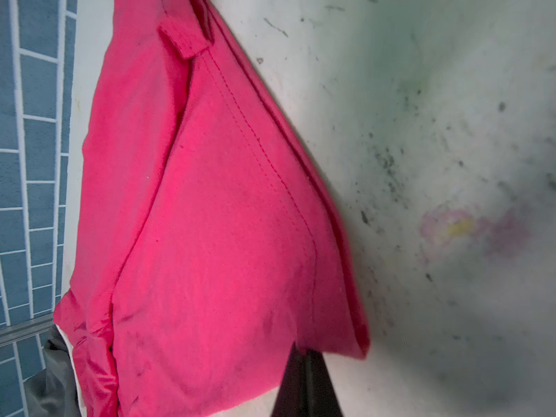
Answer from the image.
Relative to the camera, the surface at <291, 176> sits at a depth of 108 mm.
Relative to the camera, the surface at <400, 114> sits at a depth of 77 mm.
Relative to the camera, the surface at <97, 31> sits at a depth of 273 mm.
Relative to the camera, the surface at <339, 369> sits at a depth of 100 mm.
